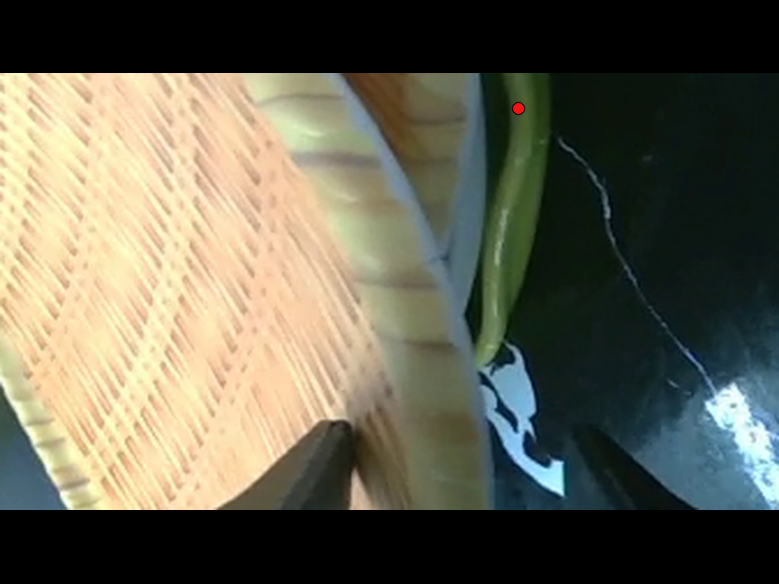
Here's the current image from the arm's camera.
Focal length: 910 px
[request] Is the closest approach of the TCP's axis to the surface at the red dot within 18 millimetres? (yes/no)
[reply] No
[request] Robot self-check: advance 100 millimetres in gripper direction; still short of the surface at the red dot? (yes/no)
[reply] No
